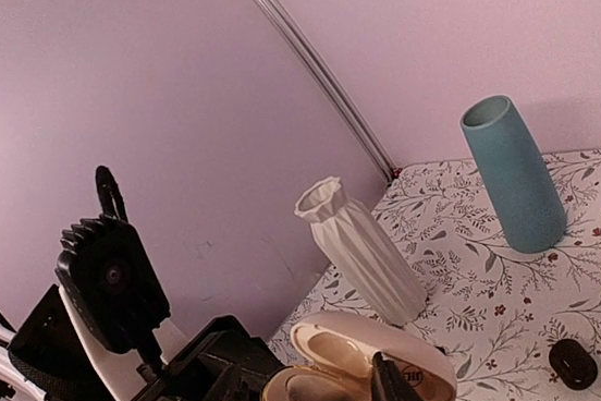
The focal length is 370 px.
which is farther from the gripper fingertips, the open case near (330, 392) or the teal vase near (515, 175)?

teal vase

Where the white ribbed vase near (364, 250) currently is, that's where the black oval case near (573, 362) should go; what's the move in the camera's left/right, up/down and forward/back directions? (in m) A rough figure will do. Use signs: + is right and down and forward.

(-0.20, -0.10, 0.17)

